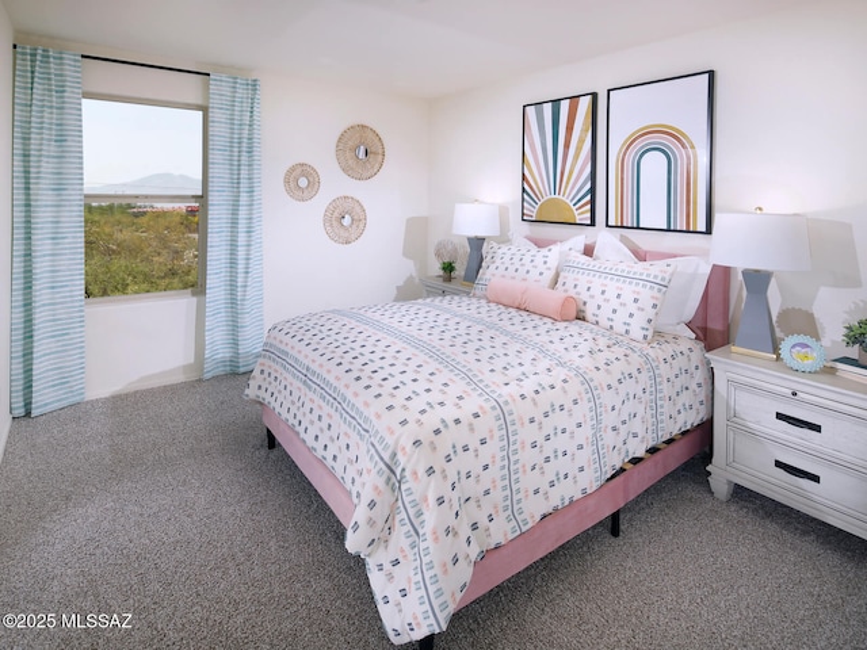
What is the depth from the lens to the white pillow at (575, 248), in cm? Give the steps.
Edge pixels: (585, 234), (560, 267)
Real span parallel to the image plane ≈ 28.3 cm
Apparent span = √((585 − 560)² + (267 − 234)²) = 41 px
Focal length ≈ 520 px
Depth = focal length × real span ÷ apparent span = 520 × 28.3 ÷ 41 = 358.9 cm
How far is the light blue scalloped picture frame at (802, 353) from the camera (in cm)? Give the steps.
Edge pixels: (779, 353), (825, 353)
Real span parallel to the image plane ≈ 20.1 cm
Apparent span = 825 − 779 = 46 px
Depth = focal length × real span ÷ apparent span = 520 × 20.1 ÷ 46 = 227.2 cm
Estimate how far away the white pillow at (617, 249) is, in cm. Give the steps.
Edge pixels: (593, 255), (638, 259)
Real span parallel to the image plane ≈ 29.1 cm
Apparent span = √((638 − 593)² + (259 − 255)²) = 45 px
Depth = focal length × real span ÷ apparent span = 520 × 29.1 ÷ 45 = 336.3 cm
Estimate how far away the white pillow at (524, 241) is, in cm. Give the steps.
Edge pixels: (510, 240), (537, 244)
Real span parallel to the image plane ≈ 20.2 cm
Apparent span = √((537 − 510)² + (244 − 240)²) = 27 px
Depth = focal length × real span ÷ apparent span = 520 × 20.2 ÷ 27 = 389.0 cm
